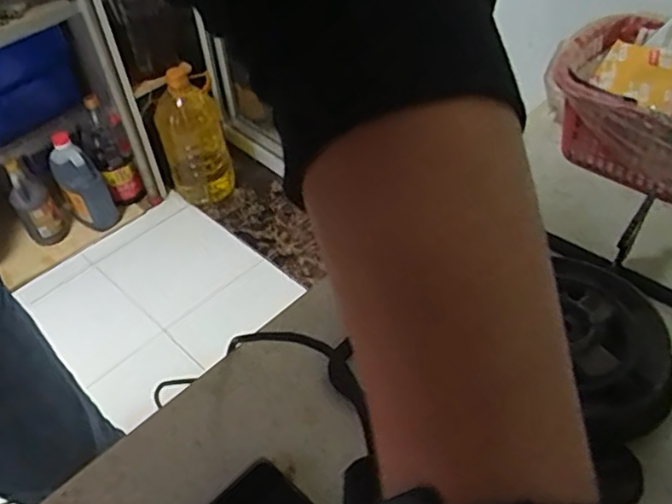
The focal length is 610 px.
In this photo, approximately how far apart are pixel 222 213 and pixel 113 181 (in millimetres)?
281

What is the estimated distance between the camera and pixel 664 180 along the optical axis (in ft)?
1.523

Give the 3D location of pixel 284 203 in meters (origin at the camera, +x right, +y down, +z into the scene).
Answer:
(-0.132, -0.124, 1.601)

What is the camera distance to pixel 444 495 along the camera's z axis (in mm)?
146

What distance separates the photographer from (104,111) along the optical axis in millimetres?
1515

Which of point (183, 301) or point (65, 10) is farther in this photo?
point (183, 301)

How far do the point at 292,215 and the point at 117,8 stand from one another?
0.609 metres

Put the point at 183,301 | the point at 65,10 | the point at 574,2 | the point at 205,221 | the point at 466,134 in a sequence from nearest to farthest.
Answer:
the point at 466,134, the point at 574,2, the point at 65,10, the point at 183,301, the point at 205,221

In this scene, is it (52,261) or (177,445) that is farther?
(52,261)

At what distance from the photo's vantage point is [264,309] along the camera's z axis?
139.9cm

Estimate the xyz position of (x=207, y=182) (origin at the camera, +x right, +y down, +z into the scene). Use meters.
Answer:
(-0.343, -0.186, 1.671)

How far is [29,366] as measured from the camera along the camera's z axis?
0.558m

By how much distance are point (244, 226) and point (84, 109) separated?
468 millimetres

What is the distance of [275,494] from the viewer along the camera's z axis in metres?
0.338

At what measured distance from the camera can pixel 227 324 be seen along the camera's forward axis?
1.397 m

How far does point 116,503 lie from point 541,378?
28.2cm

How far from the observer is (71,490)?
0.355 meters

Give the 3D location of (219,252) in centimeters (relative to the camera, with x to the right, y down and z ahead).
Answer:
(-29.1, 0.2, 155.6)

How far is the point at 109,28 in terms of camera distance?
52.95 inches

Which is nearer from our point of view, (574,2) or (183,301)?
(574,2)

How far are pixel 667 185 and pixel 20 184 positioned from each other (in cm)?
141.9

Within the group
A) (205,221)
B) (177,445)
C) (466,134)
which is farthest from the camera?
(205,221)

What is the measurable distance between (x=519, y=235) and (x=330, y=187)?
6.1cm
